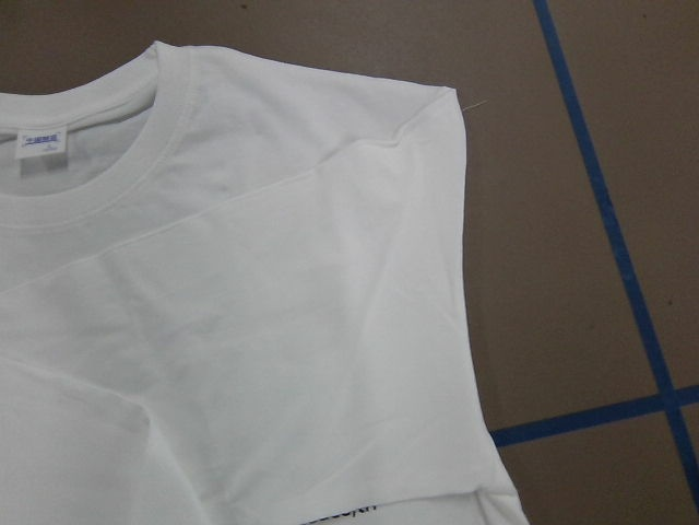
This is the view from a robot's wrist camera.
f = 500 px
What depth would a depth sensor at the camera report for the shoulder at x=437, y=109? Roughly 34 cm from the viewpoint.
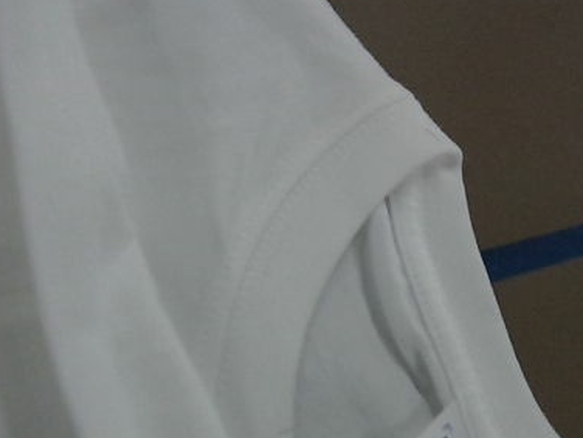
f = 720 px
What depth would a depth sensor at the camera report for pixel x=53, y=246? Roughly 16 cm from the viewpoint.
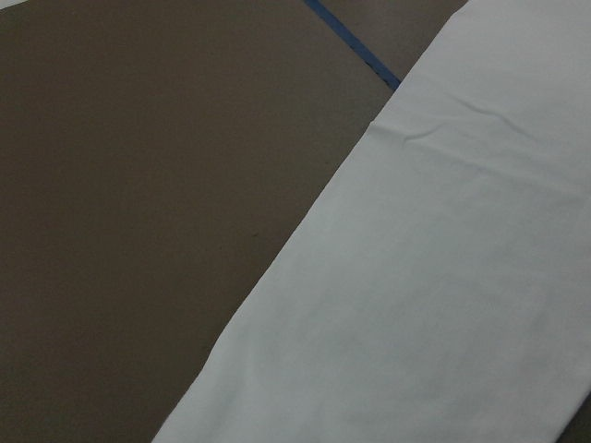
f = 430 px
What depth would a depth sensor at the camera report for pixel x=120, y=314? Roughly 23 cm from the viewpoint.
